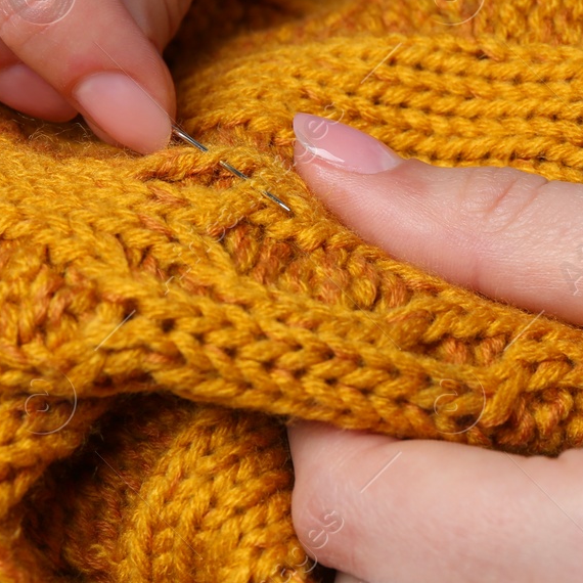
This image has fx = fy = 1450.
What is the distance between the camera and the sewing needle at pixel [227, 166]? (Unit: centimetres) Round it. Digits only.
17

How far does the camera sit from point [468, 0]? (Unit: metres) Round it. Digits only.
0.20

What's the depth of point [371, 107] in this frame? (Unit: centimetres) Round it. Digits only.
19

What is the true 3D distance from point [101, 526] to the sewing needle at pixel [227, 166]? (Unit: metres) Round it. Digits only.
0.05

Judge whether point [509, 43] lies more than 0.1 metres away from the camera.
yes

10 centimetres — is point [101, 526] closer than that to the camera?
no

